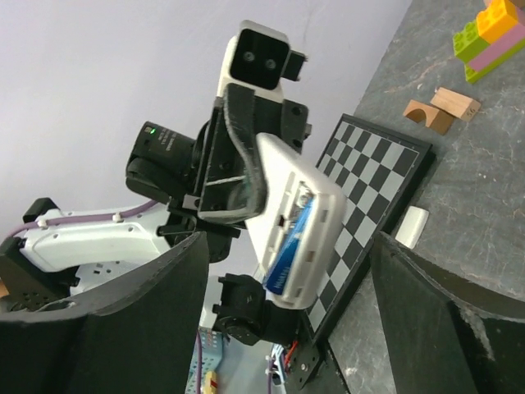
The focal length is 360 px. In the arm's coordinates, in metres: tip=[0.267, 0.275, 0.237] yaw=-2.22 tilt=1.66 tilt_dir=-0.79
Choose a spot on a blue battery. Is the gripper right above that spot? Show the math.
Blue battery: pixel (285, 247)
Going straight down, the gripper lands at: (289, 238)
Gap right in the image ≈ 0.002 m
Gap up in the image ≈ -0.008 m
Image right, in the arm's axes = (cos(yaw), sin(yaw)) = (cos(-2.22), sin(-2.22)) = (-0.605, -0.797)
Image up, in the arm's axes = (-sin(yaw), cos(yaw)) = (0.797, -0.605)
Move = gap right · image right + gap up · image up = 0.002 · (-0.605, -0.797) + (-0.008) · (0.797, -0.605) = (-0.008, 0.003) m
New position = tip + move = (0.267, 0.275) + (-0.008, 0.003) = (0.259, 0.278) m
Distance to move = √((-0.008)² + 0.003²) = 0.009 m
Lined up (within 0.02 m)? 0.009 < 0.02, so yes
